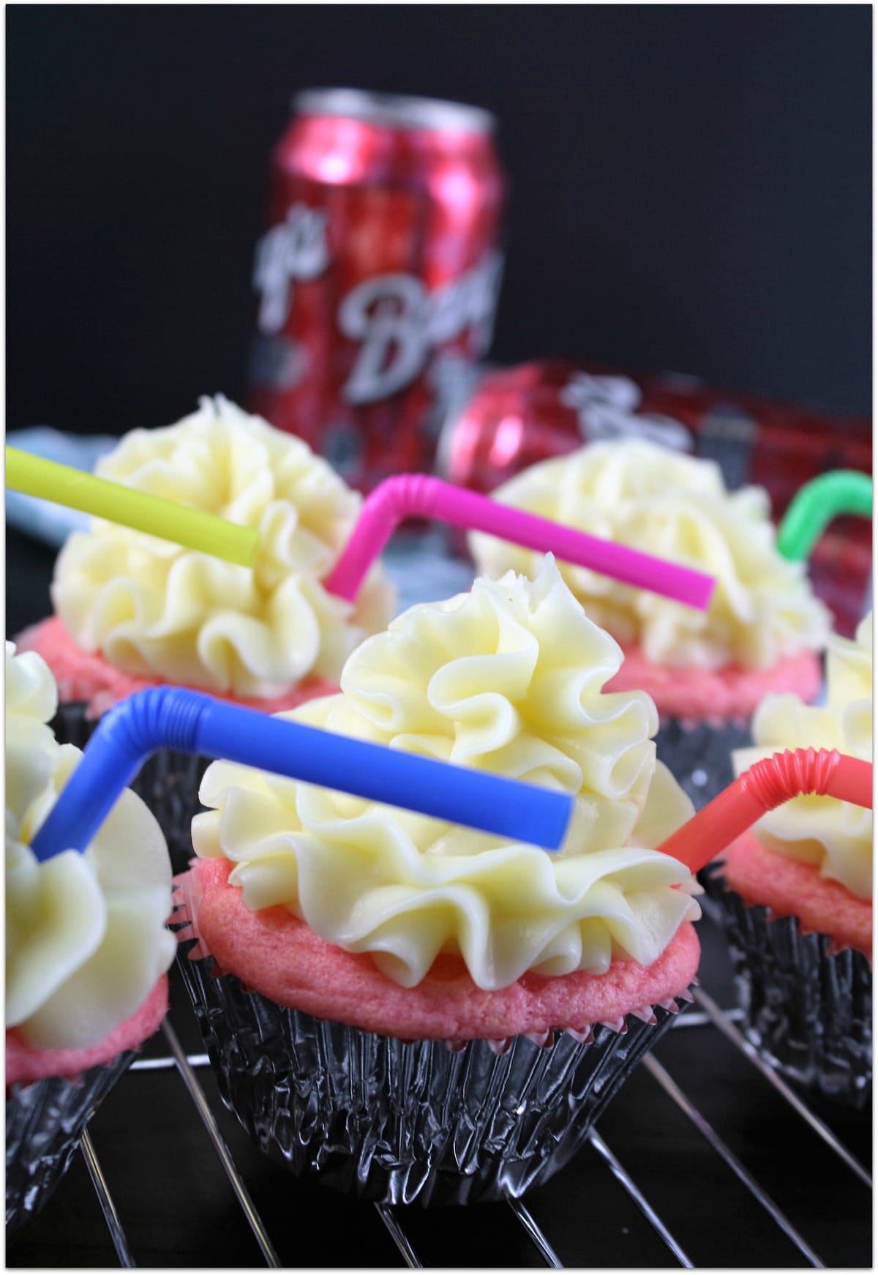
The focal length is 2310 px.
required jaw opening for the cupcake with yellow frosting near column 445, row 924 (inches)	2.8
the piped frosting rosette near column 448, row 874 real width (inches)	2.6
